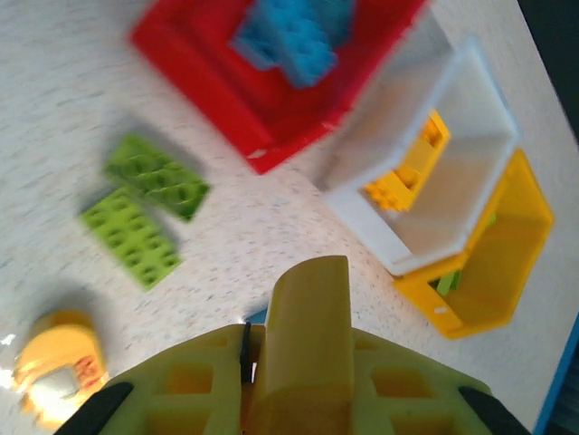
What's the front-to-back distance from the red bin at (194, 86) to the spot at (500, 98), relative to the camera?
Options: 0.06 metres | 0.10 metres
0.10 metres

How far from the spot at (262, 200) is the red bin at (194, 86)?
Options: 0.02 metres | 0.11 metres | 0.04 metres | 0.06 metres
0.11 metres

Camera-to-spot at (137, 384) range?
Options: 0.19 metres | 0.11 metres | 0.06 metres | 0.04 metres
0.06 metres

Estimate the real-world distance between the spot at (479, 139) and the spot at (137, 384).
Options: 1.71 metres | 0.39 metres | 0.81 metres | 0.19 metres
0.39 metres

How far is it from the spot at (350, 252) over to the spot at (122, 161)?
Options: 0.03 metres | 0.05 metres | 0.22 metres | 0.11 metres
0.22 metres

